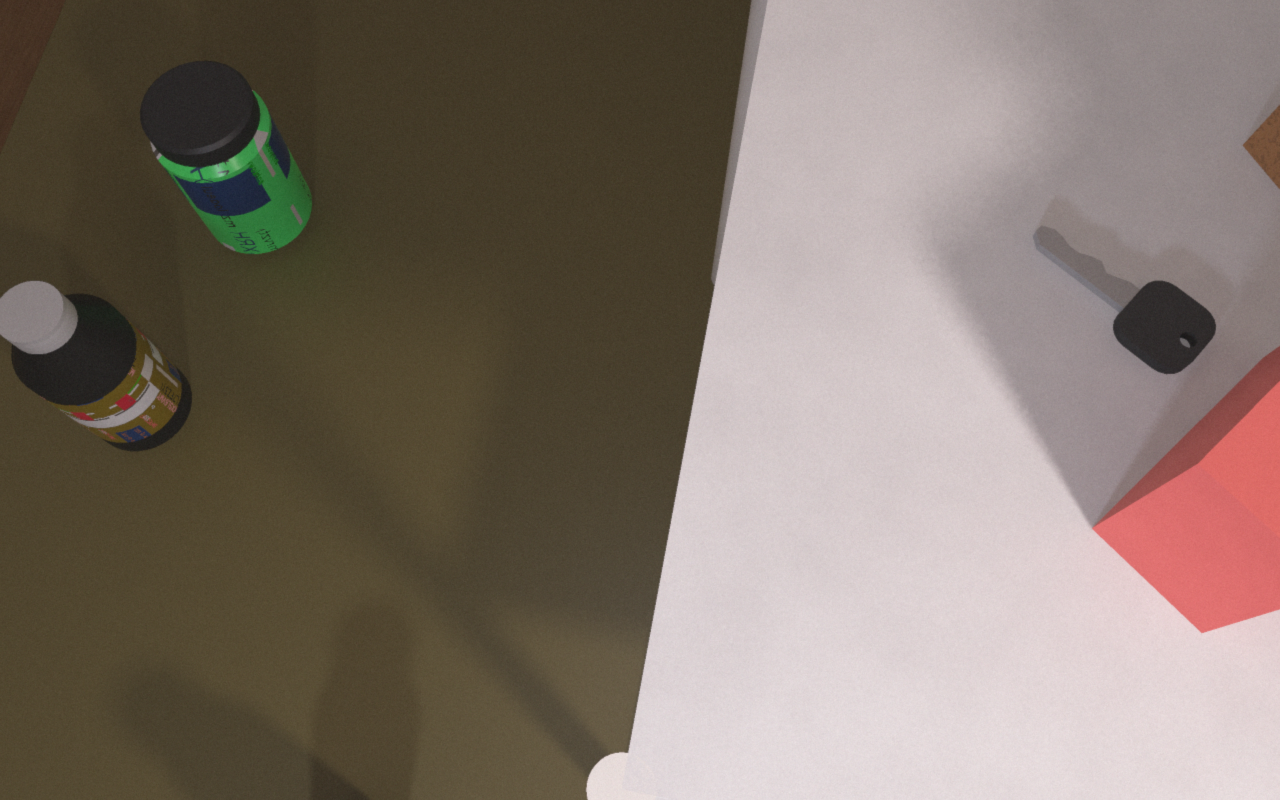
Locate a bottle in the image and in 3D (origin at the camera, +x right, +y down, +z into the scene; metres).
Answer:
(94,366), at (-0.252, -0.015, 0.500)

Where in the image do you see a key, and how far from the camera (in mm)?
[1139, 310], 257 mm

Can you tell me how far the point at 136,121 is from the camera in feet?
2.14

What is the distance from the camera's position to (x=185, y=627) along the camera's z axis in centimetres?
54.6

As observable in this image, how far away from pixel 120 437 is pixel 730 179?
0.34 meters

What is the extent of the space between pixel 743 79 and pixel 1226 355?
24.2cm

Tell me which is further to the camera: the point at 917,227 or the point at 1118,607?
the point at 917,227

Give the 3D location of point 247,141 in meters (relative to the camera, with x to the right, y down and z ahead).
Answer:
(-0.195, -0.128, 0.538)

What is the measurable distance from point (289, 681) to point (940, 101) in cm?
41.9

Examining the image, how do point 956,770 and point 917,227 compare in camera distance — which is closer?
point 956,770

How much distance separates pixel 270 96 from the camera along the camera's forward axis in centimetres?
65.8

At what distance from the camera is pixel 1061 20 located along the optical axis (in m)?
0.29

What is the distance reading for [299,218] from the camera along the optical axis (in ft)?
2.00

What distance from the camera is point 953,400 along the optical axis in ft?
0.83

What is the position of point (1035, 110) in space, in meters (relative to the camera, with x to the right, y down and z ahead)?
(0.103, -0.075, 0.281)

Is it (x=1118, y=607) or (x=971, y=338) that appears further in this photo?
(x=971, y=338)

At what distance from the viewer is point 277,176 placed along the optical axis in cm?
57.2

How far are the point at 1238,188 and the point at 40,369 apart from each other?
47.8 centimetres

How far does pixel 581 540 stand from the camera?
1.846 ft
